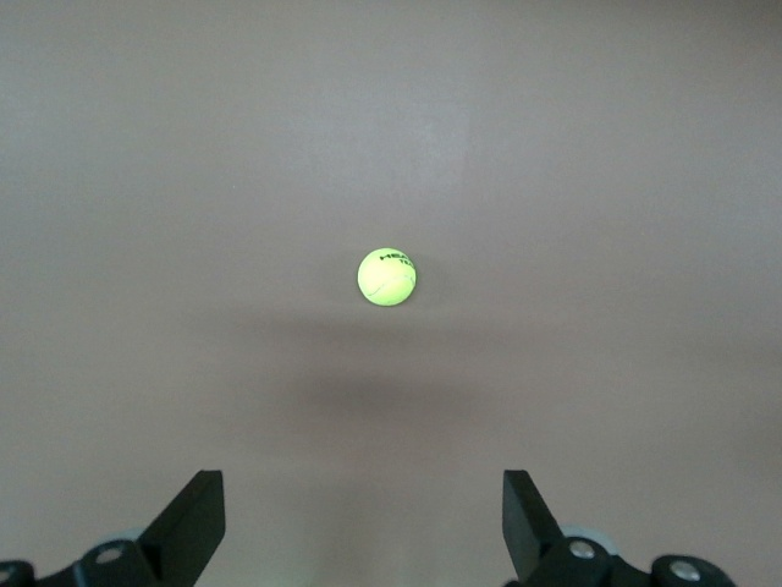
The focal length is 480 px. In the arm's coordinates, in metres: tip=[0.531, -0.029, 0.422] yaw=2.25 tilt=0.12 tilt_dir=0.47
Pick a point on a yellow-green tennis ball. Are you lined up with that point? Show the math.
Yellow-green tennis ball: pixel (386, 269)
Going straight down, the gripper lands at: (393, 288)
Offset right in the picture ≈ -0.007 m
Offset up in the picture ≈ 0.021 m
Picture right, in the arm's axes = (cos(yaw), sin(yaw)) = (cos(2.25), sin(2.25)) = (-0.628, 0.778)
Picture up, in the arm's axes = (-sin(yaw), cos(yaw)) = (-0.778, -0.628)
Move = offset right · picture right + offset up · picture up = -0.007 · (-0.628, 0.778) + 0.021 · (-0.778, -0.628) = (-0.012, -0.019) m
Target = tip + move = (0.531, -0.029) + (-0.012, -0.019) = (0.519, -0.048) m
Length of the move = √((-0.012)² + (-0.019)²) = 0.022 m
Lined up (within 0.02 m)? 0.022 ≥ 0.02, so no
